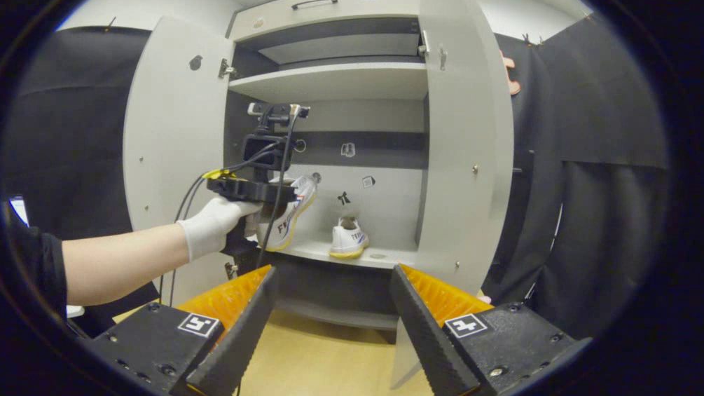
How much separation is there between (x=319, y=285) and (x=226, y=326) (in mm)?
642

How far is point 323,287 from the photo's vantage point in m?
0.653

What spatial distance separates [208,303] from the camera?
86mm

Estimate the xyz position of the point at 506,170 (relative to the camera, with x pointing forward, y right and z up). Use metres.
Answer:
(0.125, 0.106, 0.019)

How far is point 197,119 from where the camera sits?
37.3 centimetres

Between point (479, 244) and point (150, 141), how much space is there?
1.651ft

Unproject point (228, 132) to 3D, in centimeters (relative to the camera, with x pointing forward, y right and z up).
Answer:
(48.6, -31.4, 18.8)

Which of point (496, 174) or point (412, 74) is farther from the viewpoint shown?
point (412, 74)

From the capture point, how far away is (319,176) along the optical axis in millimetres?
723

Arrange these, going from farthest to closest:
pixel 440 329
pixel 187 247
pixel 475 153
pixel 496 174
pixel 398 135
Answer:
pixel 398 135
pixel 187 247
pixel 475 153
pixel 496 174
pixel 440 329

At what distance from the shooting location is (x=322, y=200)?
73.8 cm

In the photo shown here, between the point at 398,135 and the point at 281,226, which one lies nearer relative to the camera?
the point at 281,226

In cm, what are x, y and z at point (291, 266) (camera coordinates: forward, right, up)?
(76.4, -21.4, -28.7)

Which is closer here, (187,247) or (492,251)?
(492,251)

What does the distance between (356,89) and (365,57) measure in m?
0.217

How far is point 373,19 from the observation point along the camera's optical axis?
36.0 cm

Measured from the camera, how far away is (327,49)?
0.553m

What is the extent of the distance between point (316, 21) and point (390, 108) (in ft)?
1.201

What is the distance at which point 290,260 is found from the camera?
81.1 centimetres

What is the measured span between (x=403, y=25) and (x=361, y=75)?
0.205m

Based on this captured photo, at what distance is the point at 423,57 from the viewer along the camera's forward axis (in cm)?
38.2

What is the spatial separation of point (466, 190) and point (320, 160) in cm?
57.2

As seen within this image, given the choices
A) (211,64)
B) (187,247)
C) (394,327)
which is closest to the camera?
(187,247)
